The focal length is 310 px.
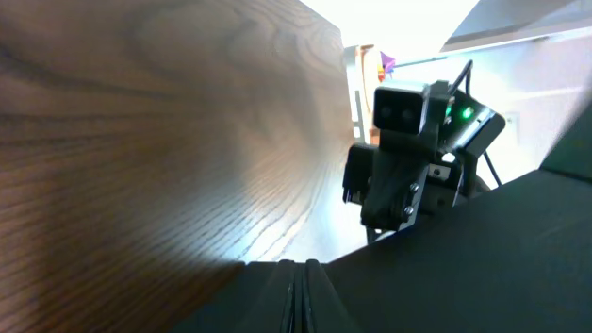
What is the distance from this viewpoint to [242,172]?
0.313 meters

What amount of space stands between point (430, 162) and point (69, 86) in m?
0.267

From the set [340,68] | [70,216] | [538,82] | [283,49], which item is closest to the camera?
[70,216]

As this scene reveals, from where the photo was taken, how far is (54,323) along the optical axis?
0.143 m

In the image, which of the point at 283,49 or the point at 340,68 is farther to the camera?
the point at 340,68

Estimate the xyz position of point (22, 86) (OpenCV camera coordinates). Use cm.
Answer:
(-12.4, -3.6, 13.7)

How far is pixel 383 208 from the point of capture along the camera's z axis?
0.777ft

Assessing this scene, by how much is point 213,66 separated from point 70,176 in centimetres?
16.1

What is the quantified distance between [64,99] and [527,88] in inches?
109.78

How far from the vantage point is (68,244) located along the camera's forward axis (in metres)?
0.151

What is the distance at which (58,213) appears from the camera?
148mm

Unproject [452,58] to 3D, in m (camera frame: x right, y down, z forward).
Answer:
(1.180, -0.820, 2.296)

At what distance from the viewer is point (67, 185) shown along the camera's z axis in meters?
0.152

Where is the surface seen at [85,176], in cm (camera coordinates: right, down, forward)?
(-11.2, 0.5, 16.1)

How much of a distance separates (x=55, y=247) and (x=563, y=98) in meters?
2.920

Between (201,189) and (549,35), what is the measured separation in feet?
8.800

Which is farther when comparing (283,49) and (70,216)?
(283,49)

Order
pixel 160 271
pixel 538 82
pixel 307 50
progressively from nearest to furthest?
pixel 160 271 < pixel 307 50 < pixel 538 82

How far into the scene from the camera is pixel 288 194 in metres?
0.423

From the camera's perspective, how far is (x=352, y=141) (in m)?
0.910

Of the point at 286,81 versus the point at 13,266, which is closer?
the point at 13,266

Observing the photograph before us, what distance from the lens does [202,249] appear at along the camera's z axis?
9.69 inches

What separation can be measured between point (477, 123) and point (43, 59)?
33.5cm
